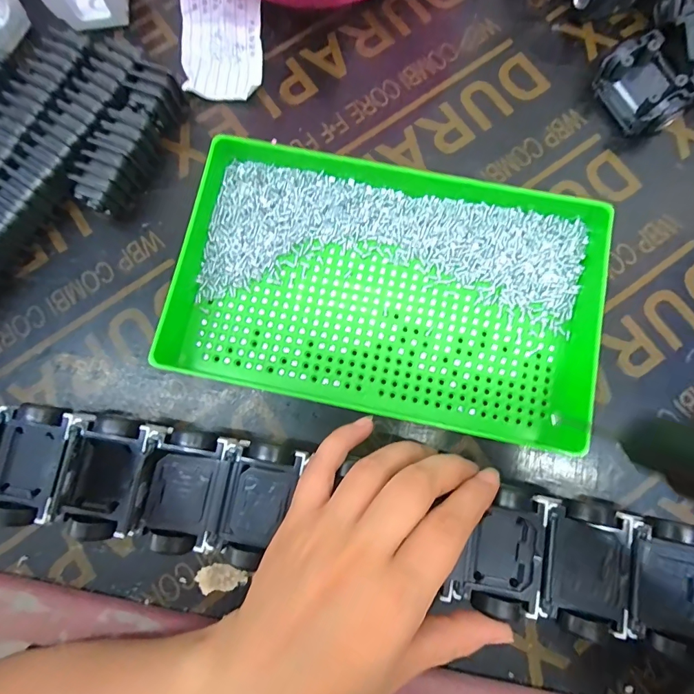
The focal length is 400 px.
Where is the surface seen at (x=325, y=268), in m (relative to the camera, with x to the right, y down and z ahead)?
(-0.014, -0.051, 0.258)

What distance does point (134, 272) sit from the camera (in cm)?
27.3

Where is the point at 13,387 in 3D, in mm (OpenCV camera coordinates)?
(-217, 26, 259)

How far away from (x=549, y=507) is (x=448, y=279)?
141 mm

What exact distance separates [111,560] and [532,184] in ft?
1.205

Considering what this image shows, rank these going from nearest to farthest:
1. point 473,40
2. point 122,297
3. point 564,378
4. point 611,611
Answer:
point 611,611, point 564,378, point 122,297, point 473,40

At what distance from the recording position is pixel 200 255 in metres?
0.250

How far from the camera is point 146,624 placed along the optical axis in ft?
0.742

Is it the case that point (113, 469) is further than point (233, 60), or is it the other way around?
point (233, 60)

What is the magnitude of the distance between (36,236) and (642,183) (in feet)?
1.375

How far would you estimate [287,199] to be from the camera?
259 mm

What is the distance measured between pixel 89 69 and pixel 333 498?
0.318 meters

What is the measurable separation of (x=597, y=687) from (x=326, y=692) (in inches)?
7.08

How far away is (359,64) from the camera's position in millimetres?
295

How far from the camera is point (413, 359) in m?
0.248

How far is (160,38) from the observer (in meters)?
0.304

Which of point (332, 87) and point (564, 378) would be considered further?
point (332, 87)

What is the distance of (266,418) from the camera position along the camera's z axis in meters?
0.257

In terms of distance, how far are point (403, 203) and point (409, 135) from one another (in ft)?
0.221

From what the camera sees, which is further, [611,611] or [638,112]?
[638,112]

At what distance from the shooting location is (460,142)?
28.5 centimetres

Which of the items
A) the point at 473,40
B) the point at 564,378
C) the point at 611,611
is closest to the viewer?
the point at 611,611

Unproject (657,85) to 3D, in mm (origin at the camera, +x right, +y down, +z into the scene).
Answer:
(215, -181, 276)
